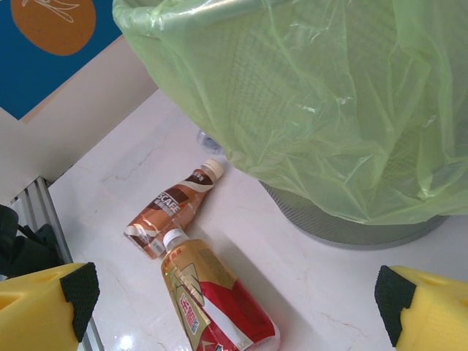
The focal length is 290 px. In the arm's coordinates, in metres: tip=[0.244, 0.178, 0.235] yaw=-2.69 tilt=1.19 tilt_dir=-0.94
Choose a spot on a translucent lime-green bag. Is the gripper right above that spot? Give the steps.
Translucent lime-green bag: pixel (332, 99)
Where the gripper would land: below the picture
Offset right in the picture ≈ 0.045 m
Offset up in the picture ≈ 0.064 m
Picture right, in the arm's axes = (cos(yaw), sin(yaw)) = (cos(-2.69), sin(-2.69)) = (-0.900, -0.436)
Picture up, in the arm's axes = (-sin(yaw), cos(yaw)) = (0.436, -0.900)
Move = offset right × picture right + offset up × picture up = 0.045 × (-0.900, -0.436) + 0.064 × (0.436, -0.900) = (-0.013, -0.077) m
New position = tip + move = (0.244, 0.178) + (-0.013, -0.077) = (0.231, 0.101) m
Length of the move = √((-0.013)² + (-0.077)²) = 0.078 m
Lined up (within 0.02 m)? 0.078 ≥ 0.02, so no
